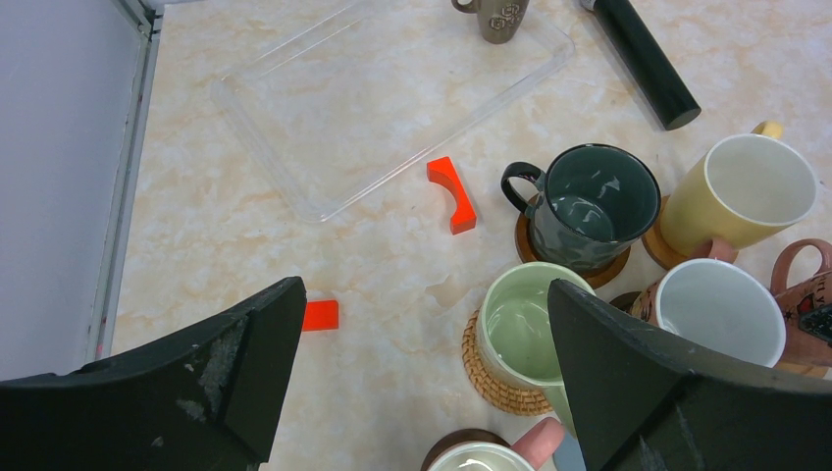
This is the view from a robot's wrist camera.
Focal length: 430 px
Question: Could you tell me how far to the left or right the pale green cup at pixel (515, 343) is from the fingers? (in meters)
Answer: Right 0.081 m.

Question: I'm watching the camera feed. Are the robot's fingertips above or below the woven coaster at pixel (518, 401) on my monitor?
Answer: Above.

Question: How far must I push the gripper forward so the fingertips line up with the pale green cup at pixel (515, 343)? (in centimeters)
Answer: 8.7 cm.

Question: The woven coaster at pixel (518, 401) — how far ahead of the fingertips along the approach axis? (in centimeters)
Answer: 4.3 cm.

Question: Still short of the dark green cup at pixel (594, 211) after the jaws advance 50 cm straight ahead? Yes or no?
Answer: No.

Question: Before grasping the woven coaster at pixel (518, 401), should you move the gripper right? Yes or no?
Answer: Yes.

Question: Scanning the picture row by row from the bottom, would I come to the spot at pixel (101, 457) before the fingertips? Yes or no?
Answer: Yes.

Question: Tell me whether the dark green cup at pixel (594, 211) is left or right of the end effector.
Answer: Right.

